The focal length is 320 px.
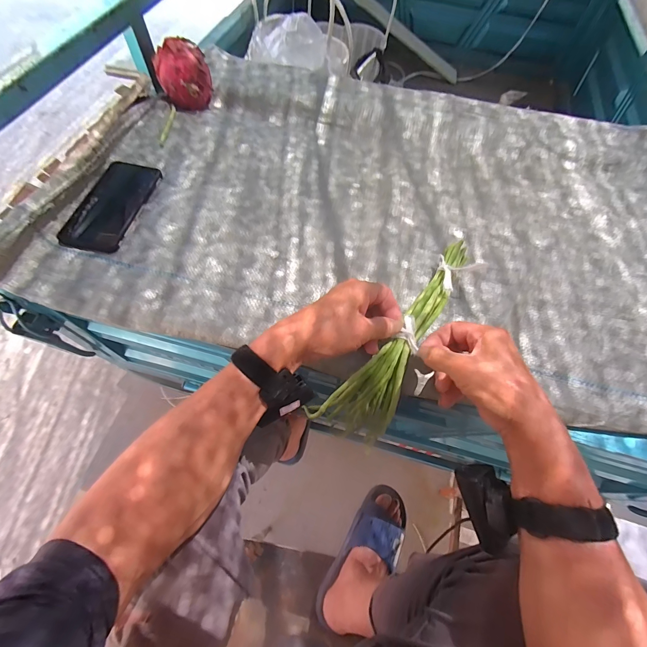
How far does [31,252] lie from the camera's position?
417 millimetres

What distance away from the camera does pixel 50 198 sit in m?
0.432

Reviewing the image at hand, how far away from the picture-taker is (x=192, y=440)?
0.882 feet

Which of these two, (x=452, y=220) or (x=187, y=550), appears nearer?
(x=187, y=550)

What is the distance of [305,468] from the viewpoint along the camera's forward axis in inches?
41.32

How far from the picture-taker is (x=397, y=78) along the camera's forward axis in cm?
124.8

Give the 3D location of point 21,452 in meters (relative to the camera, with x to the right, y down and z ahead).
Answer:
(-1.023, 0.437, 1.085)

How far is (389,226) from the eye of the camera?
491mm

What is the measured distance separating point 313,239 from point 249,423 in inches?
11.36

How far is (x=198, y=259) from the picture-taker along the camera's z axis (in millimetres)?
447

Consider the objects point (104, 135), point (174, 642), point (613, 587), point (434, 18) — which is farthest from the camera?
point (434, 18)

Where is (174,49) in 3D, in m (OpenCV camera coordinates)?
(-0.262, -0.481, 0.561)

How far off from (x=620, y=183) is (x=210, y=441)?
2.598ft

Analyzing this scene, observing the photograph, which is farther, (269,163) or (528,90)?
(528,90)

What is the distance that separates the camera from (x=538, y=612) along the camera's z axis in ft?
0.787

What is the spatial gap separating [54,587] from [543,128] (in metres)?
0.907

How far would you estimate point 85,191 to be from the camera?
1.587 ft

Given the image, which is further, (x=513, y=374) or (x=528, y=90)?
(x=528, y=90)

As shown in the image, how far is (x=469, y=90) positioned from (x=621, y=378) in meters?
1.433

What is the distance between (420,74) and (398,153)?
3.253ft

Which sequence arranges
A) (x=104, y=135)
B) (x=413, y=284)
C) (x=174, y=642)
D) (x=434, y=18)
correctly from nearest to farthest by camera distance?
(x=174, y=642) → (x=413, y=284) → (x=104, y=135) → (x=434, y=18)

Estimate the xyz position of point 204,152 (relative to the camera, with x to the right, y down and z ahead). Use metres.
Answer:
(-0.208, -0.299, 0.561)

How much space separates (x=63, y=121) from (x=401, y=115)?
7.943 ft
